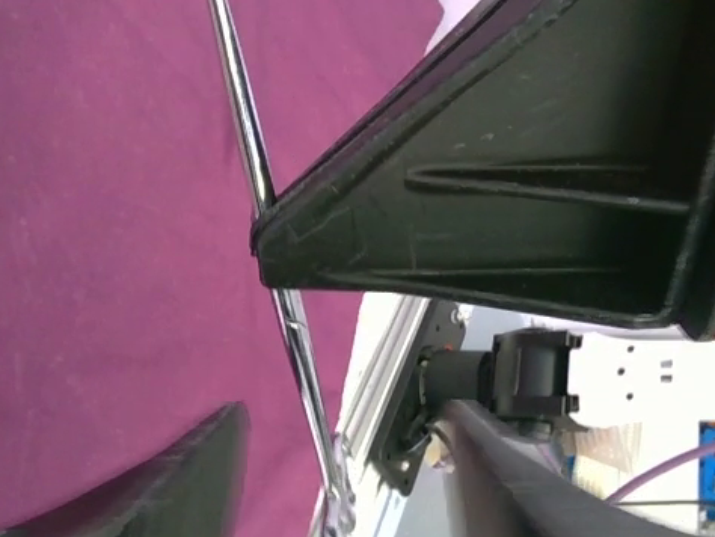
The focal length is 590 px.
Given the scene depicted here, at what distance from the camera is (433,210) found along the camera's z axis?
0.11 metres

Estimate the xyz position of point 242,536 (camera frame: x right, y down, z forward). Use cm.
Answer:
(-6.7, 15.4, 33.0)

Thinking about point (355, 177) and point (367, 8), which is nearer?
point (355, 177)

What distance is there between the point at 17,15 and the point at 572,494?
0.895 feet

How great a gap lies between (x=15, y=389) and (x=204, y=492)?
0.559 feet

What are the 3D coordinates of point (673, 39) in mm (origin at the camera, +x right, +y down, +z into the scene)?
(52, -38, 97)

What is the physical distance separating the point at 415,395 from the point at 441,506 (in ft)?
0.45

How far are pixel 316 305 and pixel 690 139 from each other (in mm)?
325

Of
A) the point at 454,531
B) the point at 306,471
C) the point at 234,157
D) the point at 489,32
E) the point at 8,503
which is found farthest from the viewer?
the point at 454,531

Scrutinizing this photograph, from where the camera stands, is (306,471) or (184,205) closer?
(184,205)

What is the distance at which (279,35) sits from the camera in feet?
1.29

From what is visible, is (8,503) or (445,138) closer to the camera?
(445,138)

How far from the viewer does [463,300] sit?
117 mm

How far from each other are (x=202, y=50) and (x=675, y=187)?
0.29m

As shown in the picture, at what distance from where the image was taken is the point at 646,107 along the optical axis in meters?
0.10

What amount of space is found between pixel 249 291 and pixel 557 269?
0.26 meters

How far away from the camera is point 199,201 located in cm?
32.6

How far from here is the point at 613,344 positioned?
0.42 m

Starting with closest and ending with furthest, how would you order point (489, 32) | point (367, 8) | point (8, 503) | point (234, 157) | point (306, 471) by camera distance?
1. point (489, 32)
2. point (8, 503)
3. point (234, 157)
4. point (306, 471)
5. point (367, 8)

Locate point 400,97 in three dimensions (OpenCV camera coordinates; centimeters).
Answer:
(0.8, -3.2, 11.4)

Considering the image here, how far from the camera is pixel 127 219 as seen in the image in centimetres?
28.6

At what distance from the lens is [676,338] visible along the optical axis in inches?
15.78

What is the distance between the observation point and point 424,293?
11.8 cm
